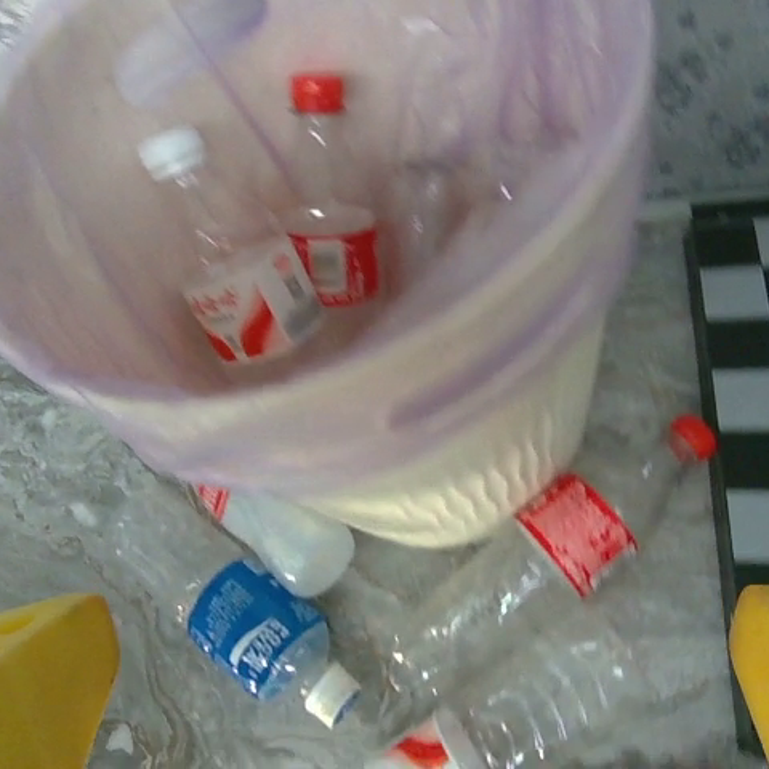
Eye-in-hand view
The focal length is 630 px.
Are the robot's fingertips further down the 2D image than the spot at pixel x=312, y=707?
No.
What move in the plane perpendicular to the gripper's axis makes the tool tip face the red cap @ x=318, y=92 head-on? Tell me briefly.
5.6 cm left and 7.2 cm up in the gripper's frame.
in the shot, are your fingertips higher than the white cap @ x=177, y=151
No.
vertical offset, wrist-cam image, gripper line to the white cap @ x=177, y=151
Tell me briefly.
Just 4.4 cm up.
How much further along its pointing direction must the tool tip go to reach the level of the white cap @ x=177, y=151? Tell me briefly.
27.2 cm along the approach axis.
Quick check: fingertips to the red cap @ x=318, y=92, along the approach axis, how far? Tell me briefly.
The red cap @ x=318, y=92 is 31.3 cm ahead.
